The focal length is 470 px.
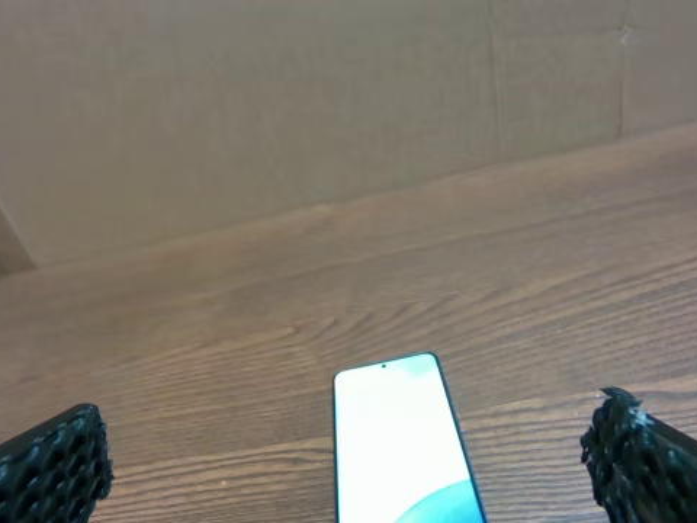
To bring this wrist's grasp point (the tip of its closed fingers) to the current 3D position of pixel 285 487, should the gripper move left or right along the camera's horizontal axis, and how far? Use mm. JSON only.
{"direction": "left", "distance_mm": 34}

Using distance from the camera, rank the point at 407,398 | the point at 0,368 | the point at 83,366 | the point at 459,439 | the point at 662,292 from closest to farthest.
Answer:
the point at 459,439
the point at 407,398
the point at 662,292
the point at 83,366
the point at 0,368

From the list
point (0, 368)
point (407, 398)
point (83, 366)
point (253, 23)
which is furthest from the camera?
point (253, 23)

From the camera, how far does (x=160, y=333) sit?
0.447 m

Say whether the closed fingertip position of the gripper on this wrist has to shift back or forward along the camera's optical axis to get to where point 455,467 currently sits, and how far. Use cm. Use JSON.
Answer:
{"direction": "forward", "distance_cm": 15.9}

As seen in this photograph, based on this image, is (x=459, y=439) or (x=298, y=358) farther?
(x=298, y=358)

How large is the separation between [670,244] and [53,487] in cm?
44.1

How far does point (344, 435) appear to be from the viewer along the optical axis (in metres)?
0.288

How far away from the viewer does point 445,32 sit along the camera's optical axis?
1.741 ft

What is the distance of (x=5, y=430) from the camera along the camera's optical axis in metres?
0.379

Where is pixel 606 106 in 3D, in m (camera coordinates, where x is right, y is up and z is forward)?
(0.308, 0.185, 0.570)

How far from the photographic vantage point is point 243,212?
2.076ft

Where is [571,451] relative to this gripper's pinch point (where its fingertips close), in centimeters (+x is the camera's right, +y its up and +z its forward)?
(12.4, -6.9, 16.1)

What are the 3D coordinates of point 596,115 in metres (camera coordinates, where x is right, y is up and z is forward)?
(0.299, 0.176, 0.575)

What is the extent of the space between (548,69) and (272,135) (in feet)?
1.097

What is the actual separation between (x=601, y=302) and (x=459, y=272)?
116 millimetres

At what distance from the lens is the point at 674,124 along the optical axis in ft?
1.893

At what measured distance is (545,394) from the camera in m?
0.291

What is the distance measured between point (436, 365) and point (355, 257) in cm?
18.8

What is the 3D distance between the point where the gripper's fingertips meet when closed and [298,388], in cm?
25.7

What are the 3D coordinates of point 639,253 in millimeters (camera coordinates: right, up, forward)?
(235, 6, 385)

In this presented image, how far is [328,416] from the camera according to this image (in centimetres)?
31.4

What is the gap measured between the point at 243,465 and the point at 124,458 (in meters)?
0.094

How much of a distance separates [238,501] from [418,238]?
0.985 feet

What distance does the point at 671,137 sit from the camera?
0.552 metres

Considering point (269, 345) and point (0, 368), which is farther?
point (0, 368)

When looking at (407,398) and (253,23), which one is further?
(253,23)
